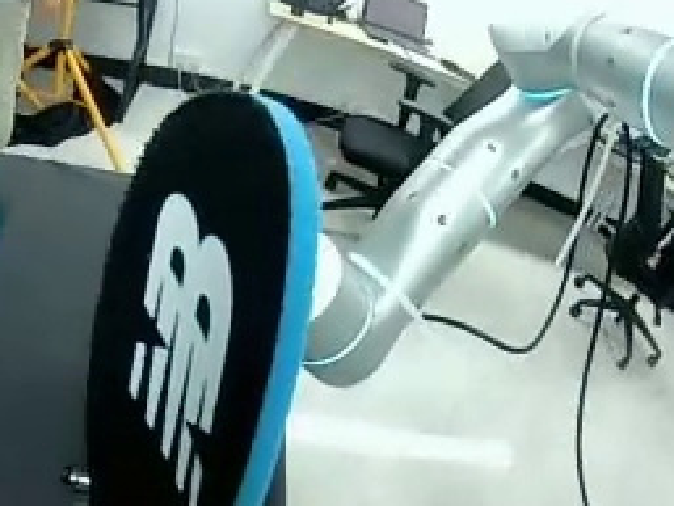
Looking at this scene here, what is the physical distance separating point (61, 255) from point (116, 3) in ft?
9.291

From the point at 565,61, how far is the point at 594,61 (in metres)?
0.044

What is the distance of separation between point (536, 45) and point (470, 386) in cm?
166.2

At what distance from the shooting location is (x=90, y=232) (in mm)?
708

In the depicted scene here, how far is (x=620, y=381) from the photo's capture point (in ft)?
8.444

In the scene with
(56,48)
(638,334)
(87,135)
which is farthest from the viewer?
(638,334)

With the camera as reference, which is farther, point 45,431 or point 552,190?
point 552,190

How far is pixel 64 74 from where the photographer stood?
7.601ft

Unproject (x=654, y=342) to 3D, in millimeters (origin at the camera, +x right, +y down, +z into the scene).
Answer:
(1968, 429, 2948)

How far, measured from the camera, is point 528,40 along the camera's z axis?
53.1cm

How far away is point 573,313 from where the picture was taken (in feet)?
9.280

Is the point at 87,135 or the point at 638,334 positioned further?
the point at 638,334

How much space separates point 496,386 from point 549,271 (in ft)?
4.207

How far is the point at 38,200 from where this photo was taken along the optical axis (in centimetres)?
72.2

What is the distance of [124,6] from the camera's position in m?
2.897

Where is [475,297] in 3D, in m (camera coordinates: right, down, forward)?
(0.651, 0.186, 2.520)

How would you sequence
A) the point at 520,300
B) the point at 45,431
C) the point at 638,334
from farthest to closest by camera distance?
1. the point at 638,334
2. the point at 520,300
3. the point at 45,431

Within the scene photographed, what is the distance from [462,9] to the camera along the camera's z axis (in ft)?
10.208

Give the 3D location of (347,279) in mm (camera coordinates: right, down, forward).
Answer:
(10, 23, 505)

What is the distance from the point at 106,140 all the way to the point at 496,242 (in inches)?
83.20

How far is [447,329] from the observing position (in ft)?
7.318

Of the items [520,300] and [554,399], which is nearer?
[554,399]

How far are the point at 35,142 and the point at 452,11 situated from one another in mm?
2457
